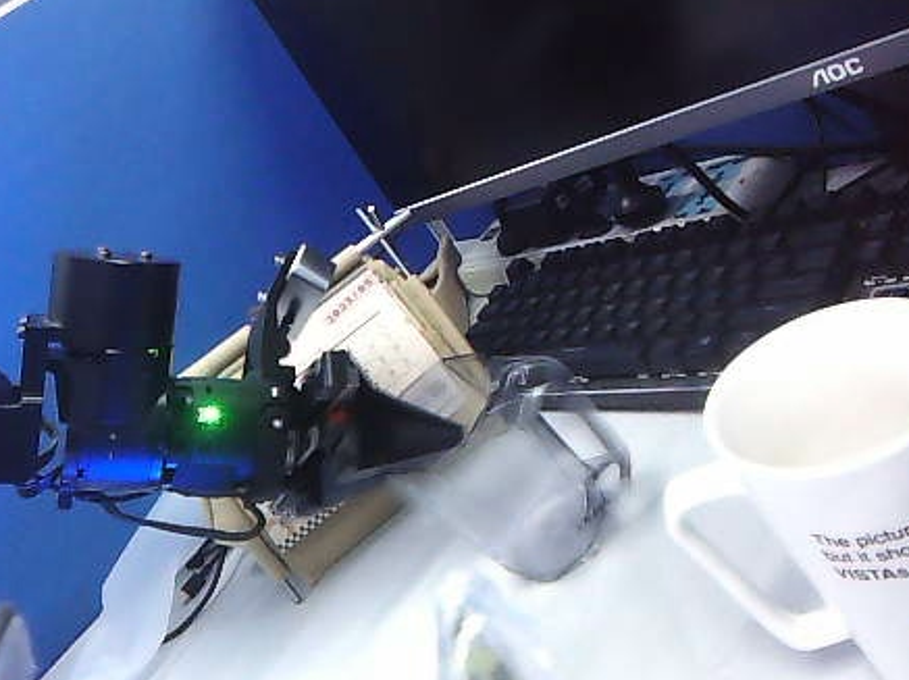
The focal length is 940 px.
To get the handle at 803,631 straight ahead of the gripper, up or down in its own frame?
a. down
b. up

a

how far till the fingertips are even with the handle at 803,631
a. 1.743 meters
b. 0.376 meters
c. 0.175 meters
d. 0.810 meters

c

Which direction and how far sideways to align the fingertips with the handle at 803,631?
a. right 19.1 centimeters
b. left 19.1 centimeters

a

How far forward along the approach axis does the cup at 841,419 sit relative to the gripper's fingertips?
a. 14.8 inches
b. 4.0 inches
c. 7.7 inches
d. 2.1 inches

c

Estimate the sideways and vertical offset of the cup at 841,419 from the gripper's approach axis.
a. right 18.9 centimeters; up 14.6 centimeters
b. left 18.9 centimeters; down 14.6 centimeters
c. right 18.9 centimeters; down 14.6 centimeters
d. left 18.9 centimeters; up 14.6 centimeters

c

